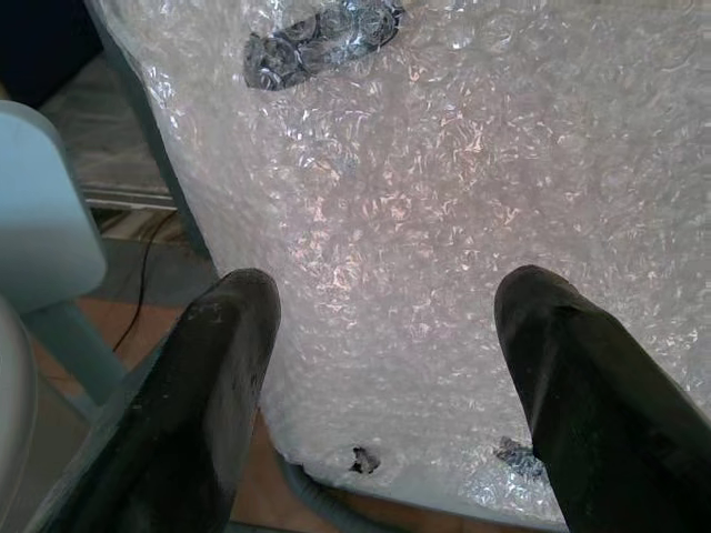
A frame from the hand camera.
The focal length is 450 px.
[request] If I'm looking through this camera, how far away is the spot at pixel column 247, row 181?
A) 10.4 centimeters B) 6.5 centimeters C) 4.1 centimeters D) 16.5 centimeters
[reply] D
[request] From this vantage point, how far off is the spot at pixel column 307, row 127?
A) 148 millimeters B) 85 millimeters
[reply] A
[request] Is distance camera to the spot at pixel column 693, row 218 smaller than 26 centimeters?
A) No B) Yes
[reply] B
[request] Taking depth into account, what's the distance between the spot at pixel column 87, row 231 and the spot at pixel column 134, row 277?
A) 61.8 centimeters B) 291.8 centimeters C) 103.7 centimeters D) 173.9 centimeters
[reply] A
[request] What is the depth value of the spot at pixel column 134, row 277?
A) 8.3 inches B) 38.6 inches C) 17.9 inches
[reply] B
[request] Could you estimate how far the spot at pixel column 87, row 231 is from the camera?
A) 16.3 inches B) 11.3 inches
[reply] A
